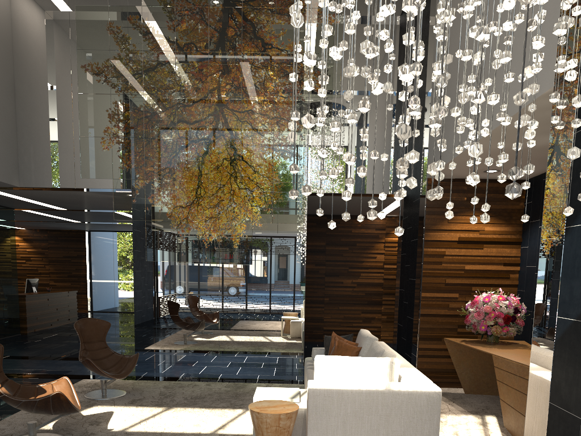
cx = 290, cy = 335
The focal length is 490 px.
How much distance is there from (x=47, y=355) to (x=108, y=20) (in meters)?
5.33

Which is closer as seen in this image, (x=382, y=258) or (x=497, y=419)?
(x=497, y=419)

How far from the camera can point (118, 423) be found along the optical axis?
491cm

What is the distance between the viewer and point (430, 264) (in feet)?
21.4

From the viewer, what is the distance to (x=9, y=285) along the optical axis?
419 inches

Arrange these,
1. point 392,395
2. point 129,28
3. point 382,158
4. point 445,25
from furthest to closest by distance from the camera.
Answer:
point 129,28 → point 392,395 → point 382,158 → point 445,25

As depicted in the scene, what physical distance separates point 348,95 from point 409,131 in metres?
0.51

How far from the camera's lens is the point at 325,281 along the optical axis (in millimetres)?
10859

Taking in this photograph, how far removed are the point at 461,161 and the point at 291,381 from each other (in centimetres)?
356

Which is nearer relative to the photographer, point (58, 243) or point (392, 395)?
point (392, 395)

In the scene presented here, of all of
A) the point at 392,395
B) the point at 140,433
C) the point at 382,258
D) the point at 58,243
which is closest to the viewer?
the point at 392,395

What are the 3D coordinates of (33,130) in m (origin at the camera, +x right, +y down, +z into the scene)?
(-4.04, -3.23, 7.70)

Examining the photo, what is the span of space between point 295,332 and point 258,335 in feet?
2.00

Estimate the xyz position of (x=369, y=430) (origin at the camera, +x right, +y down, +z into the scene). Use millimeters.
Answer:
(614, 732, 3796)

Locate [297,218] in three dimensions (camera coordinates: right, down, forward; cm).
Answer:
(10, -165, 692)

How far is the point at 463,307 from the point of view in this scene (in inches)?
260

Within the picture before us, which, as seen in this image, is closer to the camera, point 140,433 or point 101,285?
point 140,433

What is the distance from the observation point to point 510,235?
6.47 meters

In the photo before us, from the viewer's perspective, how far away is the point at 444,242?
256 inches

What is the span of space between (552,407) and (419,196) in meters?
4.33

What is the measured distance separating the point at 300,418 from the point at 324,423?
31 cm

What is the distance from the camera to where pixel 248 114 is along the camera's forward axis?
6749 millimetres

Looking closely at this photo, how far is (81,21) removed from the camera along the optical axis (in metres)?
6.63
